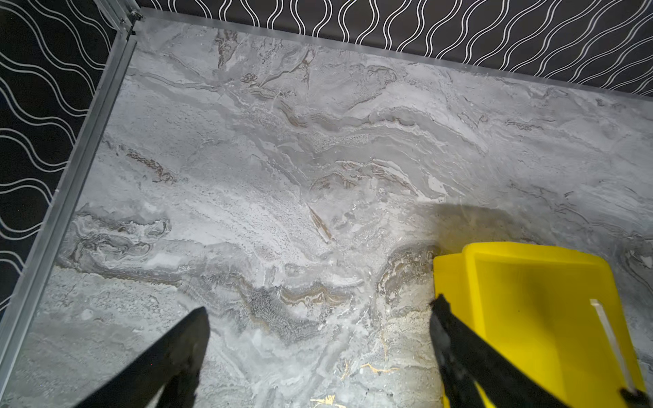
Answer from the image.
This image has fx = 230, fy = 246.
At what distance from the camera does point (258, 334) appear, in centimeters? 25.8 centimeters
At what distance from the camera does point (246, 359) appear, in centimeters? 24.9 centimeters
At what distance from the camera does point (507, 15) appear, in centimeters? 37.7 centimeters
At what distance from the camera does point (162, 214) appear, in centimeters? 28.2 centimeters
